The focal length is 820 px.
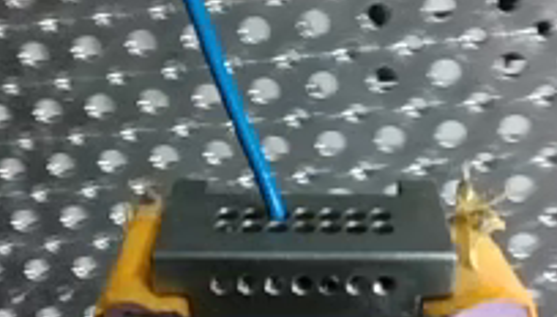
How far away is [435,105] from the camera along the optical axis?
264 mm

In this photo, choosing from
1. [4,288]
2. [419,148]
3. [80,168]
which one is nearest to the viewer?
[419,148]

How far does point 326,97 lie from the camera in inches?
10.67

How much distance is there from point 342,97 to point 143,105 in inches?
2.76

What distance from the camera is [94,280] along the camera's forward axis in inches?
12.18

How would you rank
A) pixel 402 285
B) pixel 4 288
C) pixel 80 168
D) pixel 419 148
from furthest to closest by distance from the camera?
pixel 4 288, pixel 80 168, pixel 419 148, pixel 402 285

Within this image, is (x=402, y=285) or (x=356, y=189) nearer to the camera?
(x=402, y=285)

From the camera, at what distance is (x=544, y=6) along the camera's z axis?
248mm

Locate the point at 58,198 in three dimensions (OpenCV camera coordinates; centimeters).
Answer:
(-8.1, 1.5, 30.4)

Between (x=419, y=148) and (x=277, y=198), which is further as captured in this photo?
(x=419, y=148)

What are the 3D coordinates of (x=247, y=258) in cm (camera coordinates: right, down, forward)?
(-0.4, 1.4, 11.6)

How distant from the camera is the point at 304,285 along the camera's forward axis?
119 millimetres

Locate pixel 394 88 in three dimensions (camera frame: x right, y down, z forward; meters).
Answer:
(0.038, -0.023, 0.265)

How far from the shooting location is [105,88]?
288 mm

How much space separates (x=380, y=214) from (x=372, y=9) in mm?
148

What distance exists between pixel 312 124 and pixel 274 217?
15.2 cm

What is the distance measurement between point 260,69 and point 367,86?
0.118 feet

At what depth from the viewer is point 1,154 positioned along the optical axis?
30.4 centimetres

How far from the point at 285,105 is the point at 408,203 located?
151 millimetres

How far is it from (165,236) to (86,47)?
0.581 feet

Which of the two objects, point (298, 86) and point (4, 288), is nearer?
point (298, 86)

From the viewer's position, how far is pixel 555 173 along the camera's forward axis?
260mm

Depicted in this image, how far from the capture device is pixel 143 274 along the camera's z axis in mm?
123
